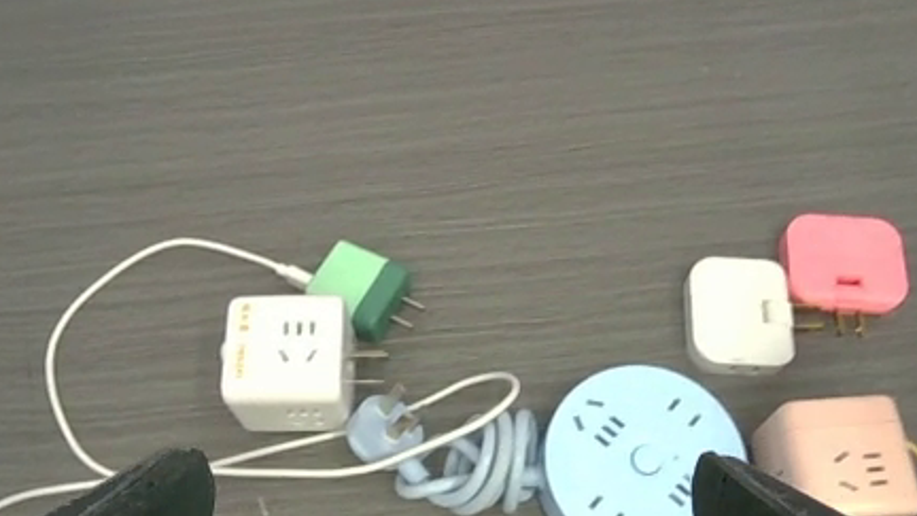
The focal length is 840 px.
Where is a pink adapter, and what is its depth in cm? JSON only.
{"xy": [843, 262], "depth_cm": 46.3}
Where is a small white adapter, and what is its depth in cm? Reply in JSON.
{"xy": [739, 315], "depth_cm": 45.1}
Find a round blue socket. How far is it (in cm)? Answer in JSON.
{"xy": [627, 436], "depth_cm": 40.9}
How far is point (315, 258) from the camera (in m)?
0.482
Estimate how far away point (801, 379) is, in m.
0.454
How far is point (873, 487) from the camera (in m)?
0.373
